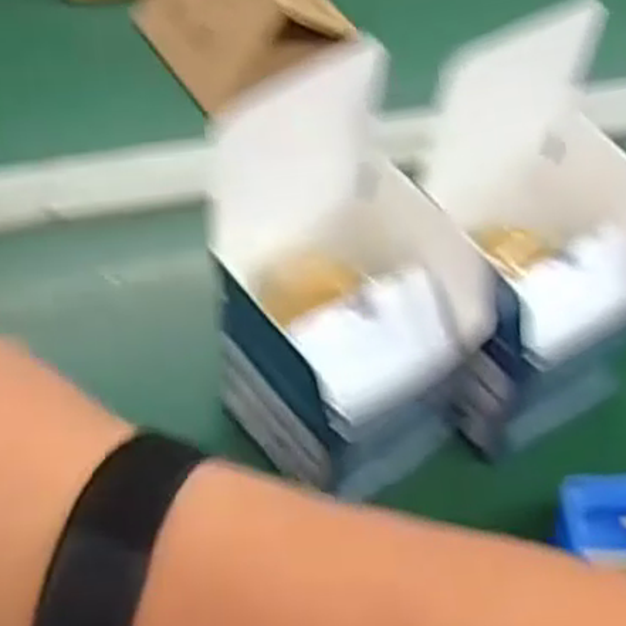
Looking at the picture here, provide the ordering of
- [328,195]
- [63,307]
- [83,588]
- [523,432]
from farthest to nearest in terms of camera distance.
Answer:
[63,307]
[523,432]
[328,195]
[83,588]

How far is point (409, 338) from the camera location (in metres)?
0.41

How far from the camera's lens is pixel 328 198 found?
1.351 ft

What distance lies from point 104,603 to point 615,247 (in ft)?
0.95

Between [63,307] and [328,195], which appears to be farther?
[63,307]

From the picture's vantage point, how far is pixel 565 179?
0.46 metres

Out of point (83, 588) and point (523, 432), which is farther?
point (523, 432)

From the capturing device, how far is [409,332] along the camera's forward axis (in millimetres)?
408

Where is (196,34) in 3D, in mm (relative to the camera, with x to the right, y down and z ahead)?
(-68, -163, 568)

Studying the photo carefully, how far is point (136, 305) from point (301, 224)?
0.20 m

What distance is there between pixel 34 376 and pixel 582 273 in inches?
9.85

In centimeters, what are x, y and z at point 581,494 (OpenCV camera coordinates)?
(11.1, 7.5, 41.0)

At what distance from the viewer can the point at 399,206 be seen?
1.360 feet

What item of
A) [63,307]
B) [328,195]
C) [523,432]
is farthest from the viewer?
[63,307]

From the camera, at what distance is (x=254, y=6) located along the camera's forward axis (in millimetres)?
541

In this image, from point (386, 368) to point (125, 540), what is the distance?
0.641 ft

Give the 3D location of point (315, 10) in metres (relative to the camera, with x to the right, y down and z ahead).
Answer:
(0.002, -0.180, 0.574)

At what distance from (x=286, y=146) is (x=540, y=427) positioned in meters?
0.18

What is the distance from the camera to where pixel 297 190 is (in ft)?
1.29

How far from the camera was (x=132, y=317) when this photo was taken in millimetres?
574

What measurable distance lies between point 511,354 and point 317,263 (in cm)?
8.6

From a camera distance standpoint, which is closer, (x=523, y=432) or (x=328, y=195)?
(x=328, y=195)

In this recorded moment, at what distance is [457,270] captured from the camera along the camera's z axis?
0.40 meters
